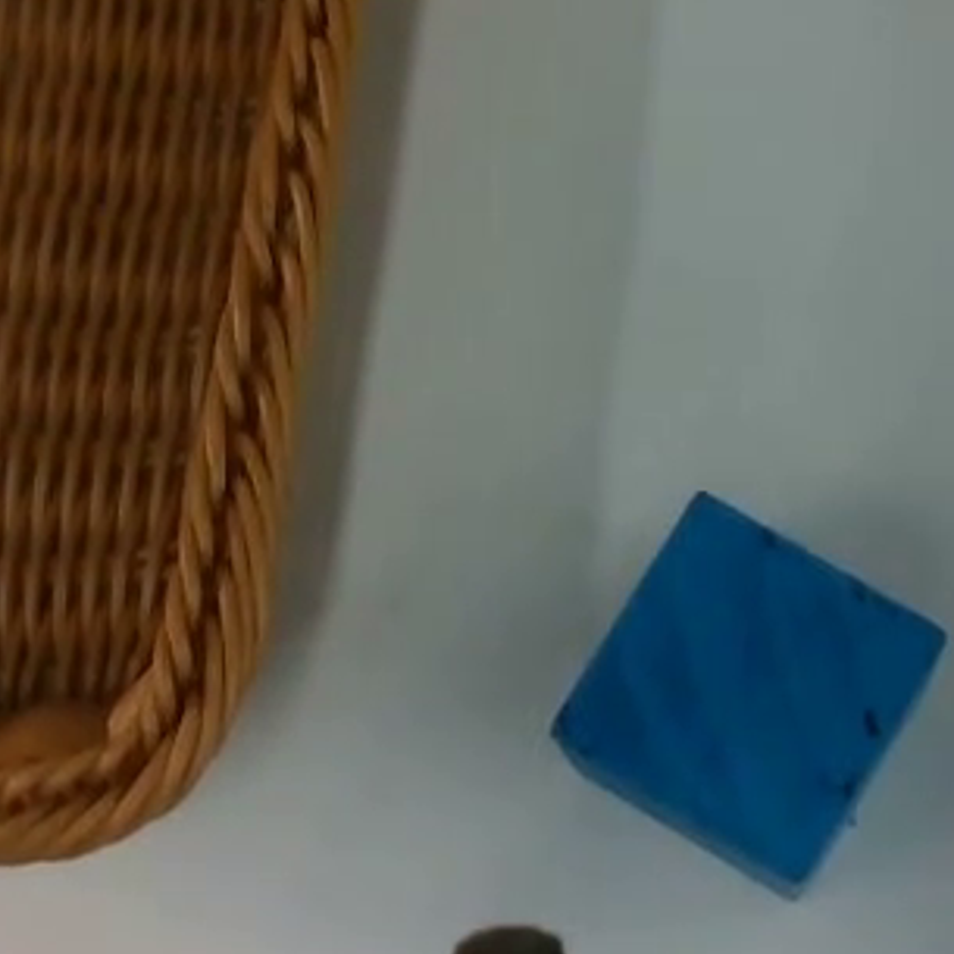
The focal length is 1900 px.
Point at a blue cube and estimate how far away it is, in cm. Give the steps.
Pixel: (755, 689)
Opposite edges: (668, 824), (827, 562)
Apparent size = √((827 − 668)² + (824 − 562)²) = 306 px
Physical size ≈ 5.2 cm
Depth = focal length × physical size ÷ apparent size = 1900 × 5.2 ÷ 306 = 32.3 cm
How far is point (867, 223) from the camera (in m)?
0.389
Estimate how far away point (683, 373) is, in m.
0.383
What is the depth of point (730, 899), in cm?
35.7
